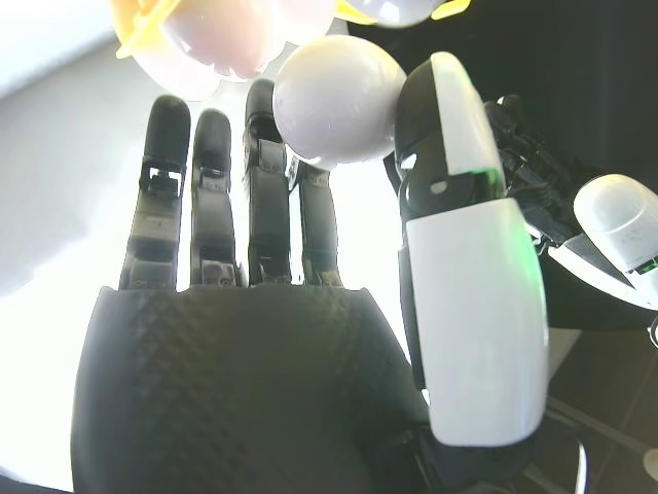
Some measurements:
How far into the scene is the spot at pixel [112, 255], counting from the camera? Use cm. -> About 34.4 centimetres
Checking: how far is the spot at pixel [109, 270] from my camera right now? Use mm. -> About 343 millimetres
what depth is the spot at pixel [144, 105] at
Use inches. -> About 13.3 inches
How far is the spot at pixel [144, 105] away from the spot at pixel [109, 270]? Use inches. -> About 7.1 inches
